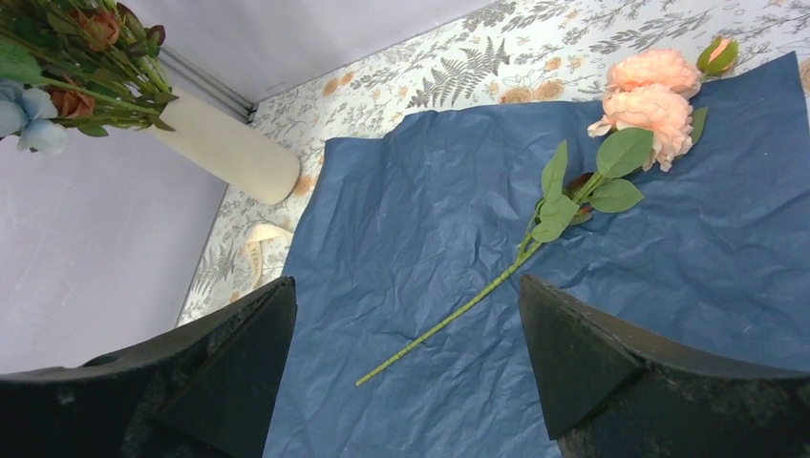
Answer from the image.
The estimate for the length of the vase at pixel column 226, row 147 is two hundred six millimetres.
For the vase at pixel column 226, row 147, the width is eighty-four millimetres.
The vase at pixel column 226, row 147 is at a depth of five hundred eighty-four millimetres.
Between the cream ribbon at pixel column 266, row 233 and the pale blue bloom at pixel column 26, row 105, the more distant from the lens is the cream ribbon.
